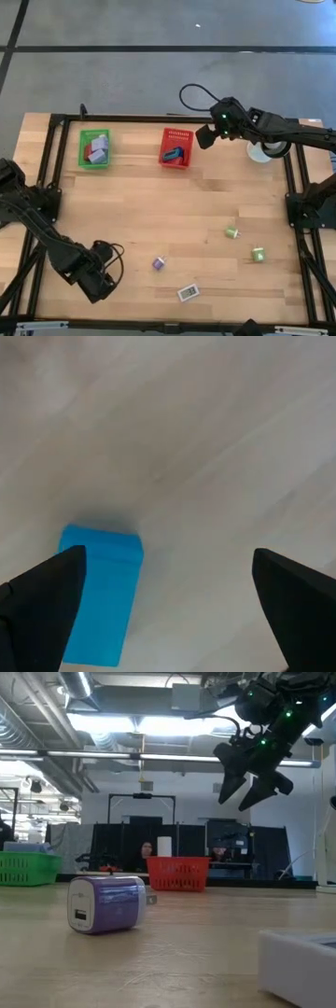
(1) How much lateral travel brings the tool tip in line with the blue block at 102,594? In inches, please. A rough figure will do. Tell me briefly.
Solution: I'd say 1 inch left.
